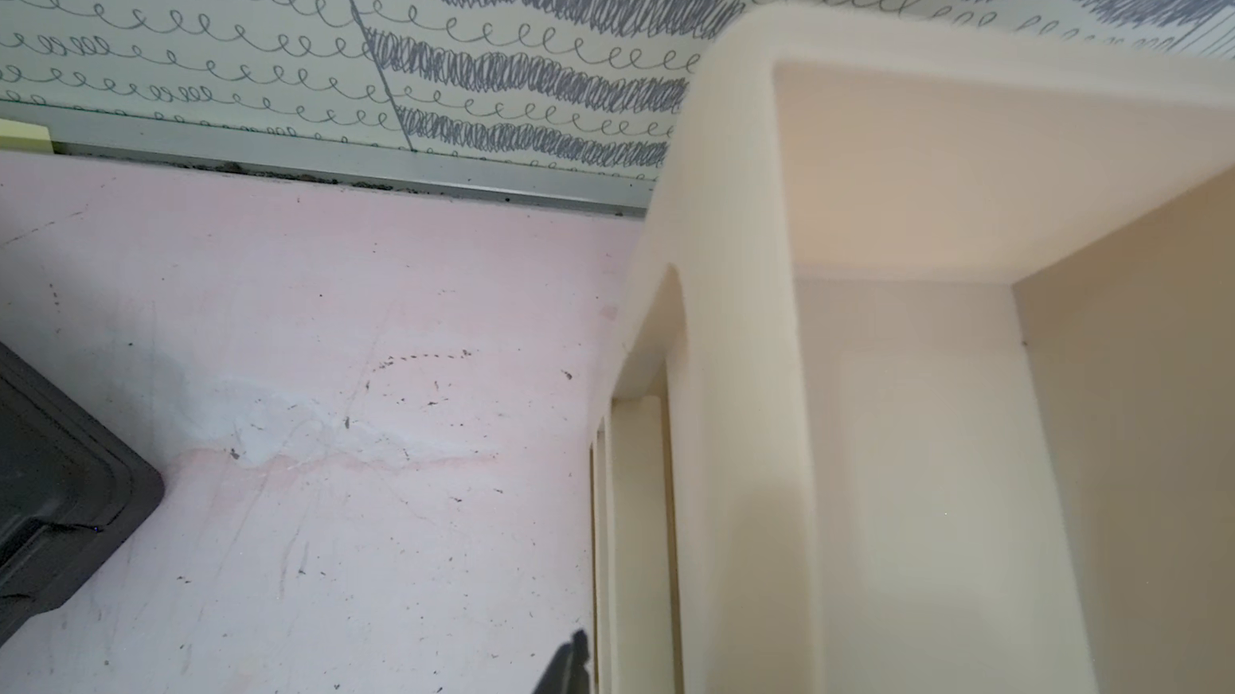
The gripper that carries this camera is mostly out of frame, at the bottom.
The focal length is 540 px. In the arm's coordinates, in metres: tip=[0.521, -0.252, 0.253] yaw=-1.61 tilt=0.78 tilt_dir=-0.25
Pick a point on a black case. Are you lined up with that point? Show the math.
Black case: pixel (32, 490)
Going straight down, the gripper lands at: (618, 617)
Offset right in the picture ≈ -0.231 m
Offset up in the picture ≈ 0.039 m
Picture right, in the arm's axes = (cos(yaw), sin(yaw)) = (cos(-1.61), sin(-1.61)) = (-0.039, -0.999)
Picture up, in the arm's axes = (-sin(yaw), cos(yaw)) = (0.999, -0.039)
Move = offset right · picture right + offset up · picture up = -0.231 · (-0.039, -0.999) + 0.039 · (0.999, -0.039) = (0.048, 0.229) m
New position = tip + move = (0.521, -0.252) + (0.048, 0.229) = (0.569, -0.023) m
Length of the move = √(0.048² + 0.229²) = 0.234 m
Lined up (within 0.02 m)? 0.234 ≥ 0.02, so no
